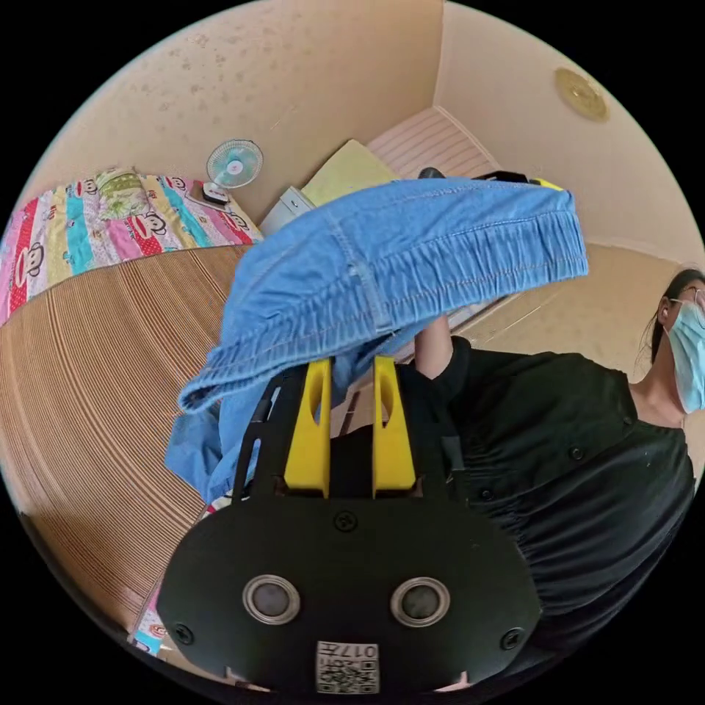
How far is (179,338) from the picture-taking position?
42.1 cm

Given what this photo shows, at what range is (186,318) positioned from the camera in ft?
1.596

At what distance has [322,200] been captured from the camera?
1.276m

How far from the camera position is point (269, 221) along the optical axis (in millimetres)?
1248

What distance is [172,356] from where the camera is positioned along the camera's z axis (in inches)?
14.71

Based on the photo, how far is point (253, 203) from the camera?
124.8cm

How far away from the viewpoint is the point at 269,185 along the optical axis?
1.172m

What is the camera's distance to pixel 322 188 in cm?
122.5
